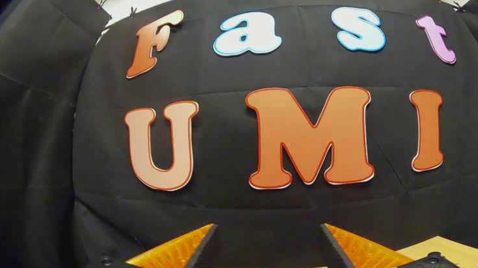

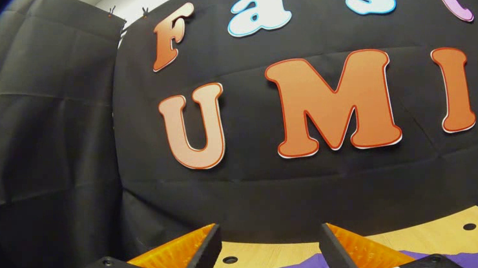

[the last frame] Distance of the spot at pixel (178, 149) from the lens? About 85.6 cm from the camera.
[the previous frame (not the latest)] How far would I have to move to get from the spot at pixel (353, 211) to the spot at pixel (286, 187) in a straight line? Somewhere around 25.6 cm.
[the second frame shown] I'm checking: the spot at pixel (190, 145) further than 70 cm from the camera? Yes.
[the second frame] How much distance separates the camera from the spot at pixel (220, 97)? The camera is 73.4 cm from the spot at pixel (220, 97).
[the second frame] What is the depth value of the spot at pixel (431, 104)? Around 41.6 cm.
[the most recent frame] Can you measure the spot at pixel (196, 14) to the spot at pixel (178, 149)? My estimate is 73.1 cm.
